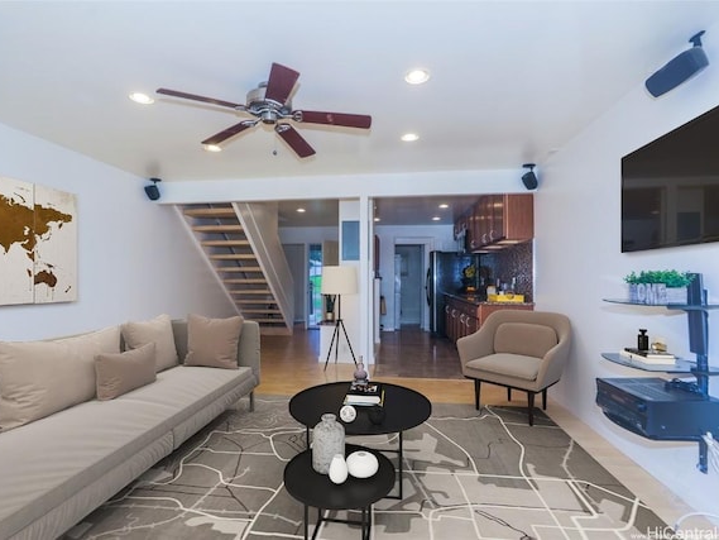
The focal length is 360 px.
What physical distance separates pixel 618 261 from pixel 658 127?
2.97ft

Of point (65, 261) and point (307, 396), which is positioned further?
point (65, 261)

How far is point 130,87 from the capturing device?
2.35 meters

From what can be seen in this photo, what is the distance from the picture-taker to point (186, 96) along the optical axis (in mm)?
1816

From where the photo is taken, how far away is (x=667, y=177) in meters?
2.16

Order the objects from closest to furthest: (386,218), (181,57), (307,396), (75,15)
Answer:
(75,15)
(181,57)
(307,396)
(386,218)

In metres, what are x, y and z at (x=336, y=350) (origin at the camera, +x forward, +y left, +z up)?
(5.17, 0.34, -1.16)

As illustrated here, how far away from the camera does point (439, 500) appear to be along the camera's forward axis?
6.75 feet

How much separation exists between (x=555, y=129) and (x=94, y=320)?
486 cm

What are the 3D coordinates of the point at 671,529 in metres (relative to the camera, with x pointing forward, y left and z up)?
(1.85, -1.54, -1.28)

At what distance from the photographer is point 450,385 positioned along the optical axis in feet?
13.7

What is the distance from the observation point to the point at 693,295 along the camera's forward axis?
190cm

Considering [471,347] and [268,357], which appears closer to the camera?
[471,347]

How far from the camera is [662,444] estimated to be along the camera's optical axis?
7.45 feet

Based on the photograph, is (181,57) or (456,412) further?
(456,412)

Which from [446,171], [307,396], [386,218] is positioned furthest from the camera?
[386,218]

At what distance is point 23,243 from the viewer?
2.97 metres

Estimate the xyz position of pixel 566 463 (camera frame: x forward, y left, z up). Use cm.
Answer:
(248, -139, -130)

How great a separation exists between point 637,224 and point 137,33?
3.16 metres

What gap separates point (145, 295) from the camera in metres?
4.50

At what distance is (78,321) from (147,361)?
1701 mm

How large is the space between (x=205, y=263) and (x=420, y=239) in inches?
181

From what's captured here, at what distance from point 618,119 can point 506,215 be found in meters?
1.80
